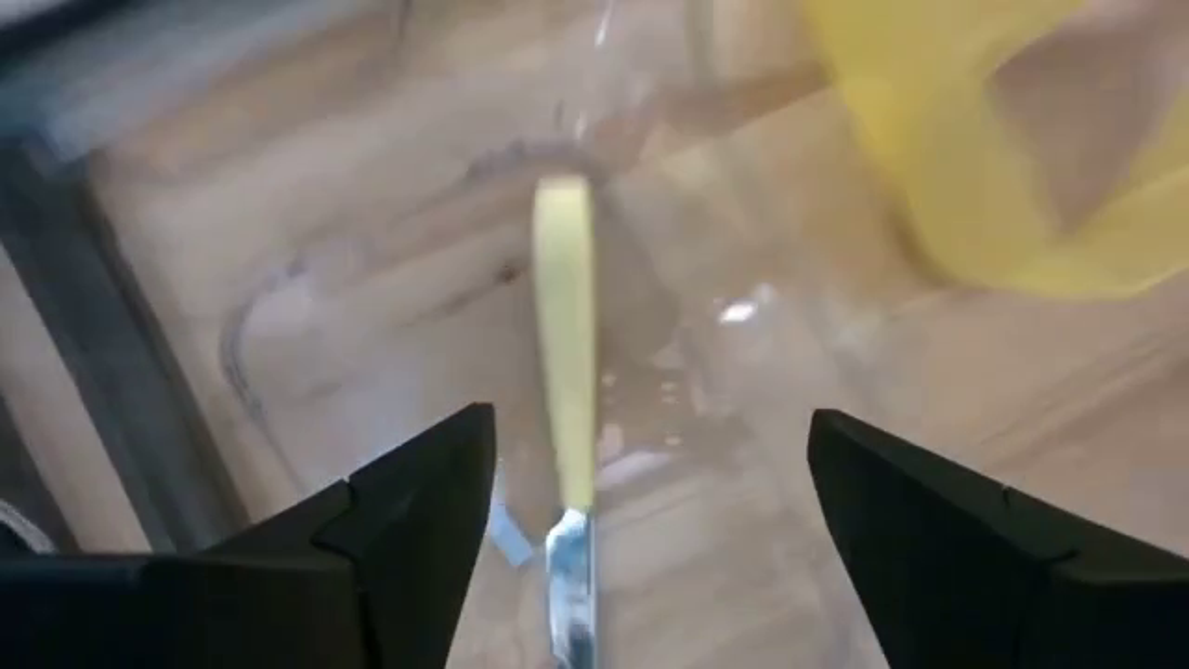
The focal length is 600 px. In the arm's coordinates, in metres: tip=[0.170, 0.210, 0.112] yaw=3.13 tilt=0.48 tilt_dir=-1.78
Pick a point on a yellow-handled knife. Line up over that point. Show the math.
Yellow-handled knife: at (563, 446)
Going straight down, the gripper lands at: (599, 429)
Gap right in the picture ≈ -0.012 m
Gap up in the picture ≈ -0.006 m
Picture right, in the arm's axes = (cos(yaw), sin(yaw)) = (cos(3.13), sin(3.13)) = (-1.000, 0.012)
Picture up, in the arm's axes = (-sin(yaw), cos(yaw)) = (-0.012, -1.000)
Move = gap right × picture right + gap up × picture up = -0.012 × (-1.000, 0.012) + (-0.006) × (-0.012, -1.000) = (0.012, 0.006) m
Goal = tip + move = (0.170, 0.210) + (0.012, 0.006) = (0.182, 0.216) m
Length of the move = √(0.012² + 0.006²) = 0.013 m
Lined up before the move (within 0.02 m)? 0.013 < 0.02, so yes
